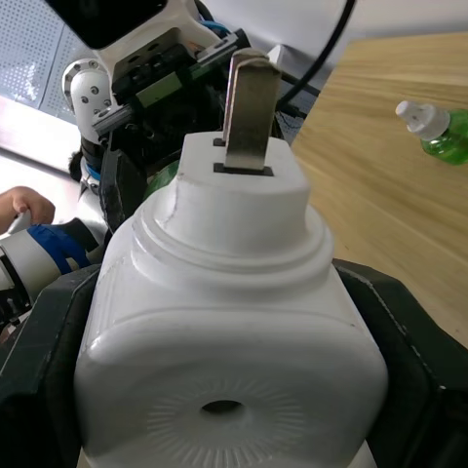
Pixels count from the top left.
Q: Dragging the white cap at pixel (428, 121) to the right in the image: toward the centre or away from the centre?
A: Away from the centre
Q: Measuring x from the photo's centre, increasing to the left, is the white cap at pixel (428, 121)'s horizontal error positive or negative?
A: Negative
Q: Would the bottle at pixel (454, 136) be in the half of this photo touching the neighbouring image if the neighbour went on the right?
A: Yes
